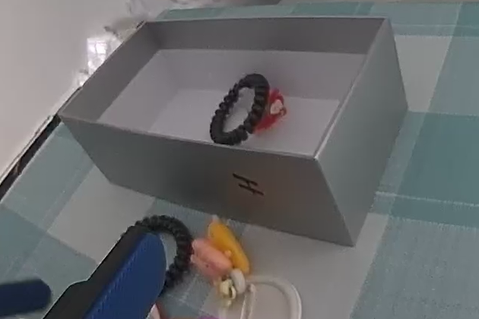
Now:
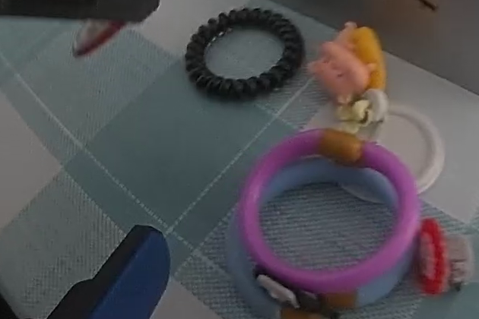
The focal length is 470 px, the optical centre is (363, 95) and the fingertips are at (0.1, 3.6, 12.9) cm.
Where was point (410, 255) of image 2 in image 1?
out of view
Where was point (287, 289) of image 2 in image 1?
out of view
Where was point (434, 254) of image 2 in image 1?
out of view
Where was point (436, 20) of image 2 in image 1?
[267, 201]
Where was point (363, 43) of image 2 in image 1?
[218, 236]
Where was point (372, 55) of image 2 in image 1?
[226, 244]
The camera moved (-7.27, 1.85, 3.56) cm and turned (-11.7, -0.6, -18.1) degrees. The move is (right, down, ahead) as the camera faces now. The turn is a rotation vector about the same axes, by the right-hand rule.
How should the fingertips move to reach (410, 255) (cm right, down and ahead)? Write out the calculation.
Same point in image 1: out of view, so can't triangulate
Depth ≈ 13.1 cm
Right of the camera ≈ 1.4 cm
Down from the camera ≈ 4.7 cm
From the fingertips = (right, down, depth) - fingertips = (1.4, 4.7, 13.1) - (0.1, 3.6, 12.9) = (1.3, 1.1, 0.2) cm
Would closing now pinch that exact spot? maybe
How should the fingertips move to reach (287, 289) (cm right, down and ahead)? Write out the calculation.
Same point in image 1: out of view, so can't triangulate
Depth ≈ 11.6 cm
Right of the camera ≈ -2.0 cm
Down from the camera ≈ 5.2 cm
From the fingertips = (right, down, depth) - fingertips = (-2.0, 5.2, 11.6) - (0.1, 3.6, 12.9) = (-2.1, 1.6, -1.3) cm
Would closing now pinch that exact spot? maybe
